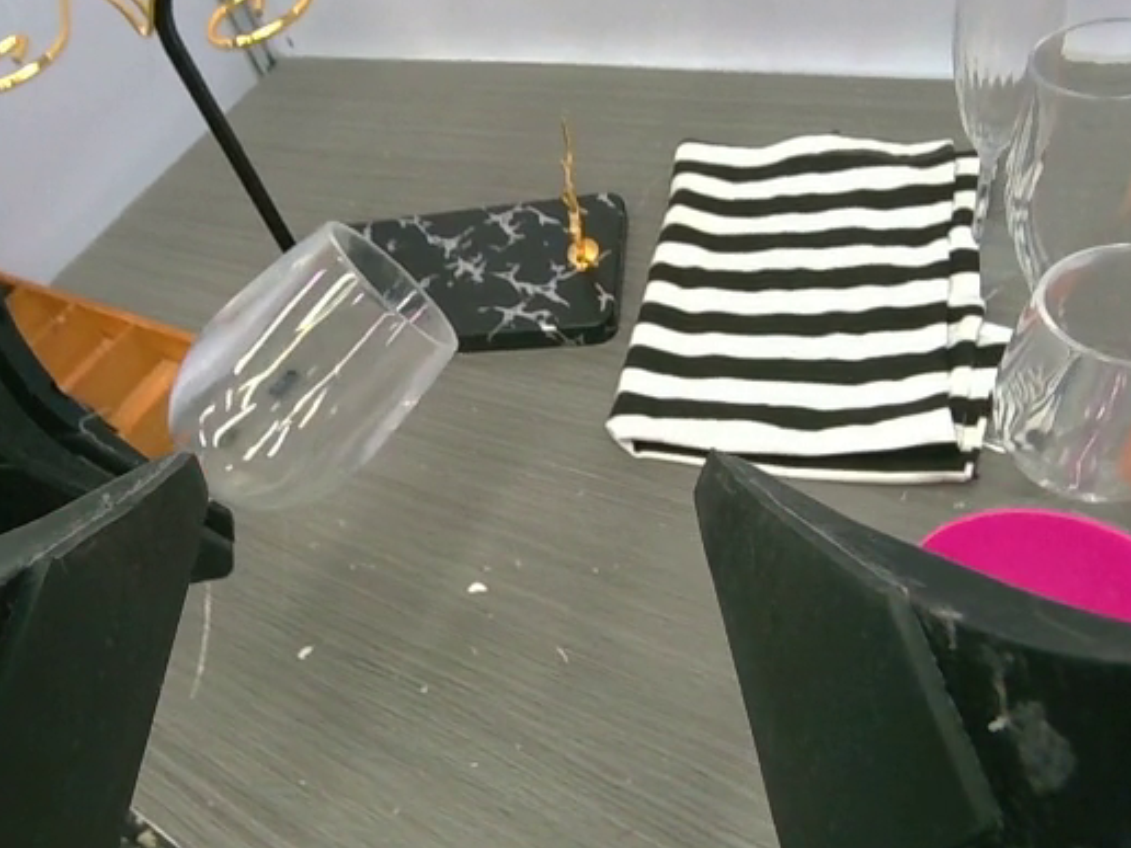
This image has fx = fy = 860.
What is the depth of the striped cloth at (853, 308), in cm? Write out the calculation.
Actual span ≈ 19.7 cm
Edges: (645, 295), (984, 317)
Span in the image = √((984 − 645)² + (317 − 295)²) = 340 px
Depth = focal length × actual span ÷ span in the image = 860 × 19.7 ÷ 340 = 49.8 cm
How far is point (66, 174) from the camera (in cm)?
89.0
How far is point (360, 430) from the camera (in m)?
0.278
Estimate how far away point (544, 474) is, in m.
0.526
